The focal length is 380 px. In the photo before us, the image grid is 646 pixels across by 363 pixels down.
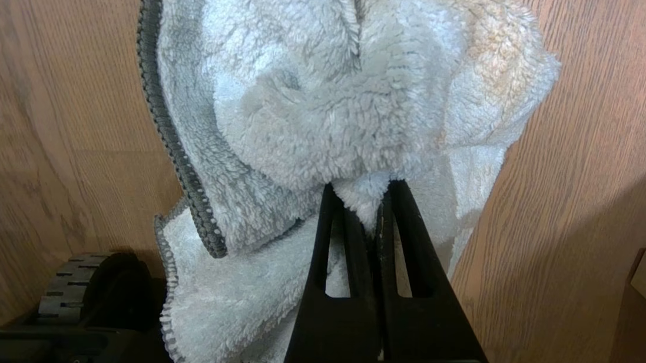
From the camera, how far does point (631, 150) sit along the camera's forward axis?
0.452 m

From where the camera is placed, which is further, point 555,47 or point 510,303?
point 510,303

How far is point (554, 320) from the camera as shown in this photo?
0.554m

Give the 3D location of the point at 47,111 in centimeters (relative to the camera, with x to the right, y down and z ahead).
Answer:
(-33.2, -8.4, 46.0)

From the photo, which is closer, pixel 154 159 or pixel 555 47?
pixel 555 47

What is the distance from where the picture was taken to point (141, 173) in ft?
1.589

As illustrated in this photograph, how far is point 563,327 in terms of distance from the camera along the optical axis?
56.0 centimetres

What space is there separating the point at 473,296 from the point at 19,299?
0.682 m

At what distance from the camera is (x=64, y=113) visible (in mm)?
460

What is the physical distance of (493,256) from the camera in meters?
0.510

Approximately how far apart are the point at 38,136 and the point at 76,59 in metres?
0.117

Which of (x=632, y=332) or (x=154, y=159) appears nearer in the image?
(x=154, y=159)

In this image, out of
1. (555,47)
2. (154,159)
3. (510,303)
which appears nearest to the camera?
(555,47)

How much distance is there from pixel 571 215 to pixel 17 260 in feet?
2.541

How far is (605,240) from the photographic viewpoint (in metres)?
0.501

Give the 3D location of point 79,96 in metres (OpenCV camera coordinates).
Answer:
(-0.288, -0.101, 0.450)

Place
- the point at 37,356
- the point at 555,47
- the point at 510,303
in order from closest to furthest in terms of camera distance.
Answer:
the point at 37,356, the point at 555,47, the point at 510,303

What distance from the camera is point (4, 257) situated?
0.548 metres

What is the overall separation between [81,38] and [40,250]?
31.1 centimetres

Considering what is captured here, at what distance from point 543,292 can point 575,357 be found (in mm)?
157

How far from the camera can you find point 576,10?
1.290 ft

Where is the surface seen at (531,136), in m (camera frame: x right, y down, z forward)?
(0.247, -0.055, 0.445)

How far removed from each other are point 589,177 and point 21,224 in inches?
29.81
